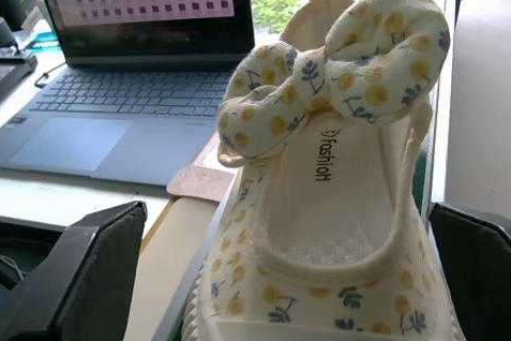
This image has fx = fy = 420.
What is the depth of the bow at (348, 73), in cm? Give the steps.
Actual span ≈ 6.2 cm
Endpoints: (220, 133), (448, 28)
Span in the image = sqrt((448 - 220)^2 + (133 - 28)^2) = 251 px
Depth = focal length * actual span / span in the image = 420 * 6.2 / 251 = 10.4 cm
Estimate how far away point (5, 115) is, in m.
0.611
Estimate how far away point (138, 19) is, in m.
0.580
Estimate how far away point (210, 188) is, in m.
0.356
